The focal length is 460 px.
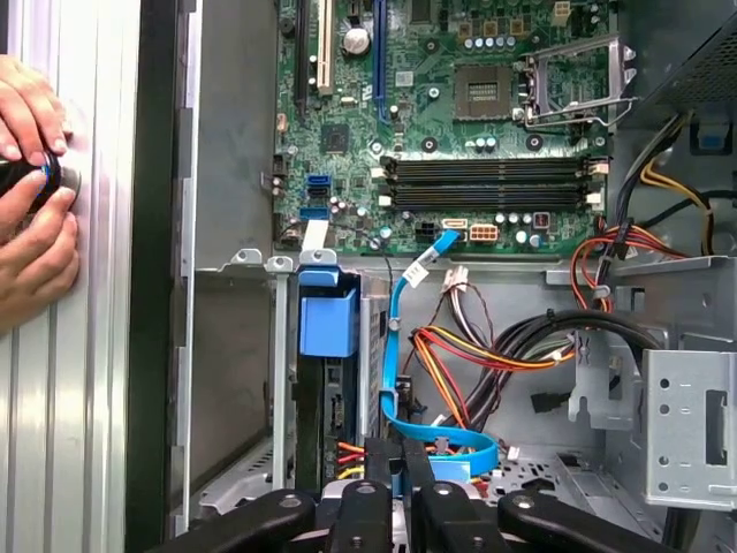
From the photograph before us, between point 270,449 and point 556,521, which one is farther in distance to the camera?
point 270,449

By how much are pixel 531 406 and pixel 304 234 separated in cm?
21.3

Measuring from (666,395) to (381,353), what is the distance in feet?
0.445

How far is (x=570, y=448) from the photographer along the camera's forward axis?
33.1 cm

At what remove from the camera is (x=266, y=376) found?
1.170ft

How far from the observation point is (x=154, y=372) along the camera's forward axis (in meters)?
0.198

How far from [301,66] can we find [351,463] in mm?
288

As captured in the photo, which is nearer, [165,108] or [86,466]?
[165,108]

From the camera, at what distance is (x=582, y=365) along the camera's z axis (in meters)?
0.276

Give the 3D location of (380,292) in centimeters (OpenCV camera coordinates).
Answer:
(0.7, 0.5, 25.6)

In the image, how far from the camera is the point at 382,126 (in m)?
0.342

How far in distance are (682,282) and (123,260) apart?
40.8 centimetres

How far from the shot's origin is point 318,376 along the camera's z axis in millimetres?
207

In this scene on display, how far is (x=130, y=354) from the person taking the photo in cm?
20.0

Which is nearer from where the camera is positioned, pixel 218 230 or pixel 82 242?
pixel 218 230

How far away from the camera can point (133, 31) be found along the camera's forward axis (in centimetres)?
39.9

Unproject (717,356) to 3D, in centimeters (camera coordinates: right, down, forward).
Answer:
(13.3, 2.8, 17.2)

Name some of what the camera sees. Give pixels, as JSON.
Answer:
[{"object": "blue flat data cable", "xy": [480, 457]}]
